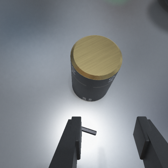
Along the tool axis, the driver bit sits beyond the tool tip by 4 inches.
Along the gripper's pointing direction, the can lies ahead of the fingertips by 4 inches.
For alignment with the driver bit, the direction of travel is left.
